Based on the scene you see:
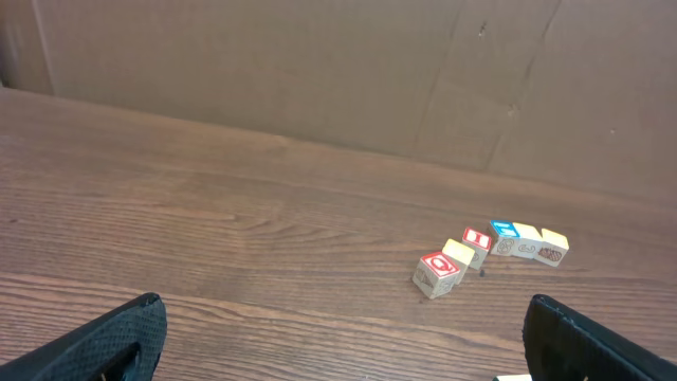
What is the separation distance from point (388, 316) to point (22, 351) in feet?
0.870

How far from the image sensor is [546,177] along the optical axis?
2.134ft

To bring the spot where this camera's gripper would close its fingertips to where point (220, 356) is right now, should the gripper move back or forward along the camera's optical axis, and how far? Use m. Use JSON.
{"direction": "forward", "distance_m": 0.151}

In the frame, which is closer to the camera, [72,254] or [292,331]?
[292,331]

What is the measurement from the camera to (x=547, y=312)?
3.16 inches

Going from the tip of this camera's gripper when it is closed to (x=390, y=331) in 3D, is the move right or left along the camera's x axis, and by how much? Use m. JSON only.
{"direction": "right", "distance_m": 0.044}

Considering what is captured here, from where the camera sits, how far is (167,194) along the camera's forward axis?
40.2 cm

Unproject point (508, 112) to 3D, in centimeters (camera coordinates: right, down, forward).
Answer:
(28.8, -13.4, 58.5)

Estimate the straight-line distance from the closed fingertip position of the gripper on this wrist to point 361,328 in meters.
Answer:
0.211

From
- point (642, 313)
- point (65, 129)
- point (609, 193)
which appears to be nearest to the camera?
point (642, 313)

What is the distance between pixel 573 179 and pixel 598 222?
0.461 feet

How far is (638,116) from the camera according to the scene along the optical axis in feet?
1.927

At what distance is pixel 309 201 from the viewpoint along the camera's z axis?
44.2cm

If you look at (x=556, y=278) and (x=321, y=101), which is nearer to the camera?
(x=556, y=278)

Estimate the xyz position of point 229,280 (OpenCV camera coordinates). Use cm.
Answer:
(-9.9, 8.0, 30.7)

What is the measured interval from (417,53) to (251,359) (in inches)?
18.97

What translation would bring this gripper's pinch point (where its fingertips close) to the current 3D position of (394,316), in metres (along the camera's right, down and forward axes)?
(0.049, 0.078, 0.211)

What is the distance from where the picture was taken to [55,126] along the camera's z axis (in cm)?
49.4

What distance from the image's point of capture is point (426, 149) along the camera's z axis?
0.623m

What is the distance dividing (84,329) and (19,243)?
1.083 feet

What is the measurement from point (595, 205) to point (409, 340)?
19.78 inches

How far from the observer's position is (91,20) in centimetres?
52.6

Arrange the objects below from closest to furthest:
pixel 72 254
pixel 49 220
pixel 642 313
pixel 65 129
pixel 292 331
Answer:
1. pixel 292 331
2. pixel 72 254
3. pixel 49 220
4. pixel 642 313
5. pixel 65 129

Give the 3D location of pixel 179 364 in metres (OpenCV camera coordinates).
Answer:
(-0.111, 0.120, 0.236)

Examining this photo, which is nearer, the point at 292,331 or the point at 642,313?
the point at 292,331

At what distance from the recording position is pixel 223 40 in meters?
0.533

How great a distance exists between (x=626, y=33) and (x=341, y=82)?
1.451ft
